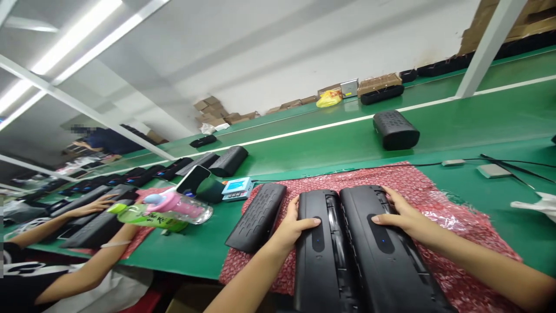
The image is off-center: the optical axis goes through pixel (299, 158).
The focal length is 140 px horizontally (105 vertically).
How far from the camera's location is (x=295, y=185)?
47.8cm

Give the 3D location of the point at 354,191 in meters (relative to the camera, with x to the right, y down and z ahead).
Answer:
(0.116, 0.091, 0.288)

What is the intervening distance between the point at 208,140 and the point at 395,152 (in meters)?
1.608

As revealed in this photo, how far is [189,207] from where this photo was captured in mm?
444

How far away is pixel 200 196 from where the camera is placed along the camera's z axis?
0.488 m

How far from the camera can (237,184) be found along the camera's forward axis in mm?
544

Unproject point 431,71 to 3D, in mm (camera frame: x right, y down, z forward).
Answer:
(948, -830, 977)

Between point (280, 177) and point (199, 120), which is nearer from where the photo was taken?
point (280, 177)

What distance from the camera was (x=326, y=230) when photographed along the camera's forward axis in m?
0.246

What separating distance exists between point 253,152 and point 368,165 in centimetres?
64.6

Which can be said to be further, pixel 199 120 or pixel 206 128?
pixel 199 120

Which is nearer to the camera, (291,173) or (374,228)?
(374,228)

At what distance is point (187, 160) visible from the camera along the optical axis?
100.6 cm

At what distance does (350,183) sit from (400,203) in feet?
0.566

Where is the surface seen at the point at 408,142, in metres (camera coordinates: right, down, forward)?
(0.354, -0.067, 0.443)

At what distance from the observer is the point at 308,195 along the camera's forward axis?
0.322 metres

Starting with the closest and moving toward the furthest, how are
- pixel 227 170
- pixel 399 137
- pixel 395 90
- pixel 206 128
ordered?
pixel 399 137, pixel 227 170, pixel 395 90, pixel 206 128

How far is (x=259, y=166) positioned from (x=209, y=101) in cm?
385.7

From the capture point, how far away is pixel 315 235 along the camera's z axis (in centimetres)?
24.3

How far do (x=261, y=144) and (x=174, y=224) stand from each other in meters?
0.647

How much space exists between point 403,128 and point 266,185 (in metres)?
0.494

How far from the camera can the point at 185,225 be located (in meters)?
0.491

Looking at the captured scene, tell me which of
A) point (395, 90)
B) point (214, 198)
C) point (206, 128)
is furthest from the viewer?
point (206, 128)
